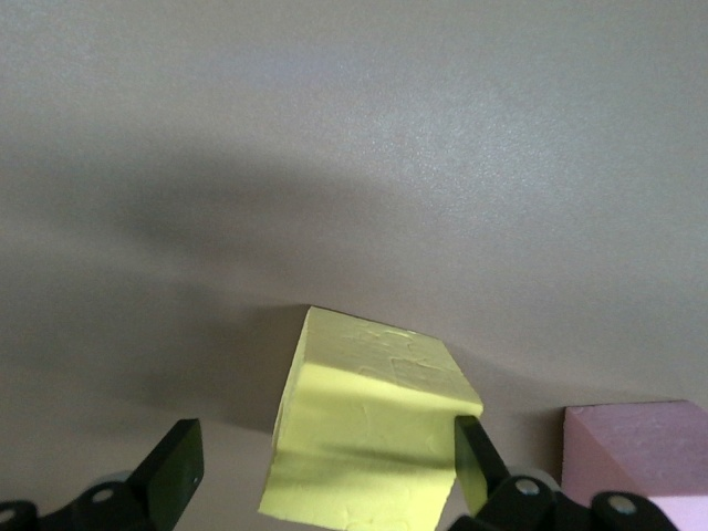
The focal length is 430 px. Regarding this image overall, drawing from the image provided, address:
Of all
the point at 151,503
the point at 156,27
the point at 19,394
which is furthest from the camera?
the point at 19,394

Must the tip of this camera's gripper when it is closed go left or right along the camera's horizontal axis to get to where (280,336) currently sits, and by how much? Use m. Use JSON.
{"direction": "left", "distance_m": 0.023}

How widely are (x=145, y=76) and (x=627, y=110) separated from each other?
0.194m

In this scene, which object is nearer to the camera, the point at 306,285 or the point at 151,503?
the point at 151,503

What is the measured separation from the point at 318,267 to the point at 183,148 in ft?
0.239

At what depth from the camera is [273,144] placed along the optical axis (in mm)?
173

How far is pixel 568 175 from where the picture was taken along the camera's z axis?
178 mm

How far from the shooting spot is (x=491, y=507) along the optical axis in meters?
0.095

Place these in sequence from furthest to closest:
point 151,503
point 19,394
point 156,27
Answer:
1. point 19,394
2. point 156,27
3. point 151,503

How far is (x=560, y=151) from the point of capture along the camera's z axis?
176mm

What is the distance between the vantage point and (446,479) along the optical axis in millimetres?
140

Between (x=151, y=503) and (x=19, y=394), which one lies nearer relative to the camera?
(x=151, y=503)

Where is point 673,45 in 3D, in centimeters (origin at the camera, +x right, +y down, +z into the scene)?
(12.5, -8.7, 16.8)

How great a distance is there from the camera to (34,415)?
19.5 cm

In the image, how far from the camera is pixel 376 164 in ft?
0.576

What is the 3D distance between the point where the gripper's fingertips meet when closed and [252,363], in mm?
49

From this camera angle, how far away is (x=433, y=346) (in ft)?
0.597

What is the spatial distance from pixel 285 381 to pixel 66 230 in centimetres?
11.3

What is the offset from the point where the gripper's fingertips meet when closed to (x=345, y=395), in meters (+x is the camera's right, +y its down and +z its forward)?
(0.007, -0.020, -0.030)

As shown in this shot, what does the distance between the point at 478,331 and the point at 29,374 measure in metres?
0.203

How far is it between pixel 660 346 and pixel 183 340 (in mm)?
217

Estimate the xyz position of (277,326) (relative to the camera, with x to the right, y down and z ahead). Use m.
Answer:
(-0.035, 0.026, 0.189)

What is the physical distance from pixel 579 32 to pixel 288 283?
15.4 cm

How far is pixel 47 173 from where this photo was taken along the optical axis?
0.173 meters

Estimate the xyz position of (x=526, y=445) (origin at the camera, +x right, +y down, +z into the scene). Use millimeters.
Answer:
(81, 86, 204)

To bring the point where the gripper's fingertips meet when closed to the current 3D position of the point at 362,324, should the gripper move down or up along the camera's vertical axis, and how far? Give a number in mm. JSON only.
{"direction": "up", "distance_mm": 35}
